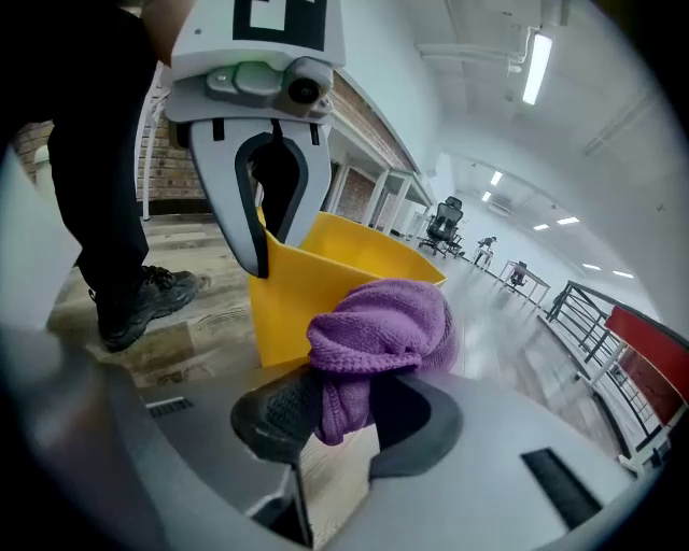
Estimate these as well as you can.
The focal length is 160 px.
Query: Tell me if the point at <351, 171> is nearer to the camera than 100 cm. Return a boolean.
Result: false
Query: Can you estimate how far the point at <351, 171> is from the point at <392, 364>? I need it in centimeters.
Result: 204.0 cm
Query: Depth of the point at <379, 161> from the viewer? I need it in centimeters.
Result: 111.4 cm
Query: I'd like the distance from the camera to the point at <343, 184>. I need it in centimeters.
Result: 162.2 cm
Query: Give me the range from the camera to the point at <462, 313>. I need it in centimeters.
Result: 87.6 cm
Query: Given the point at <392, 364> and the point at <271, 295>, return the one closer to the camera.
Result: the point at <392, 364>
